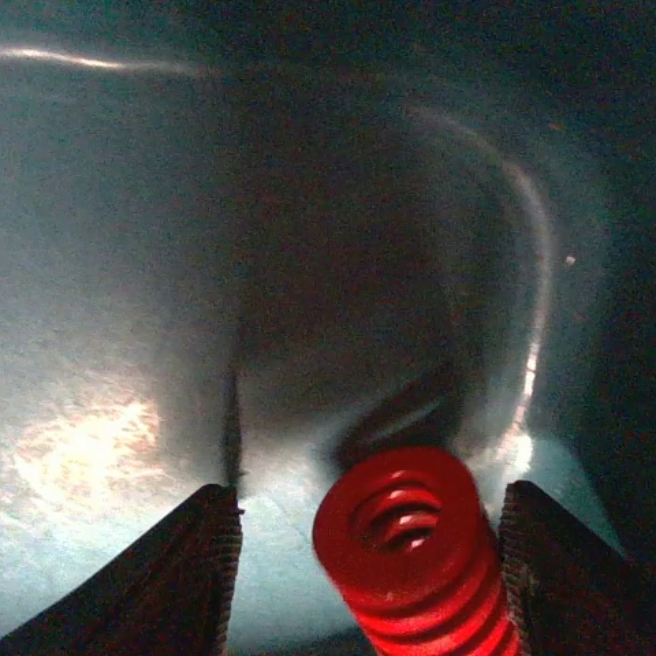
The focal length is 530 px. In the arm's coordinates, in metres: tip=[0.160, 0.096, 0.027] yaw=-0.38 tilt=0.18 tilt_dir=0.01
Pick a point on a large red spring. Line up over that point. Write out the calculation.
Large red spring: pixel (402, 532)
Spot straight below the gripper: (370, 508)
Error right in the picture ≈ 0.006 m
Error up in the picture ≈ -0.007 m
Picture right, in the arm's axes = (cos(yaw), sin(yaw)) = (cos(-0.38), sin(-0.38)) = (0.929, -0.371)
Picture up, in the arm's axes = (-sin(yaw), cos(yaw)) = (0.371, 0.929)
Move = error right × picture right + error up × picture up = 0.006 × (0.929, -0.371) + (-0.007) × (0.371, 0.929) = (0.003, -0.009) m
Goal = tip + move = (0.160, 0.096) + (0.003, -0.009) = (0.163, 0.087) m
Length of the move = √(0.003² + (-0.009)²) = 0.009 m
Lined up to begin with (within 0.02 m)? 0.009 < 0.02, so yes
